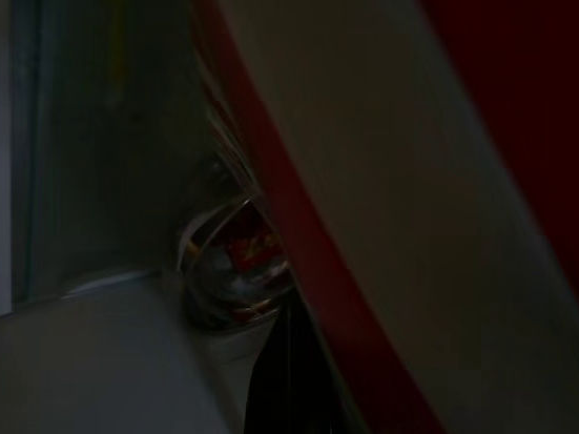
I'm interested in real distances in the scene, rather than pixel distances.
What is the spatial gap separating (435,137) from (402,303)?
2.6 centimetres

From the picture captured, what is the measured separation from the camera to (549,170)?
62 millimetres

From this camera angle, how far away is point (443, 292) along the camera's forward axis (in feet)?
0.208

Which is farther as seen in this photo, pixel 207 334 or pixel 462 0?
pixel 207 334

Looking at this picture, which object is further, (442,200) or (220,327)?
(220,327)

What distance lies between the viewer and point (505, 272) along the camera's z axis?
2.44 inches

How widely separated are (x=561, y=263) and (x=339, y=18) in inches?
1.95

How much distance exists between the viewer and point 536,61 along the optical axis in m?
0.064

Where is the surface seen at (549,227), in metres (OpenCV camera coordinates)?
(0.037, 0.001, 0.061)

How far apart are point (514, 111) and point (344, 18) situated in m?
0.030

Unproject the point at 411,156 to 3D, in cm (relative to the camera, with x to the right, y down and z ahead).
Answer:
(1.8, -0.9, 6.4)

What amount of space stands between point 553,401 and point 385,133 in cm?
4.6

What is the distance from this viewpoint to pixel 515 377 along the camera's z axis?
0.062 m

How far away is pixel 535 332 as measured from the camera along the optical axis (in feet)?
0.202

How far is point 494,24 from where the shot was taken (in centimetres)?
6.5

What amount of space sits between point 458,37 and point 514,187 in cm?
2.4

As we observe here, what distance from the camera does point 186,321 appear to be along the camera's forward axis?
34.2 cm

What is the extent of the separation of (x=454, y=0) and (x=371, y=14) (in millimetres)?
12

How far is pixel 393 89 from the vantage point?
65mm

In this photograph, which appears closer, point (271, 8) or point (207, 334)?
point (271, 8)

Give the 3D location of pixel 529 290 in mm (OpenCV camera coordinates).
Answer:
(34, 11, 62)
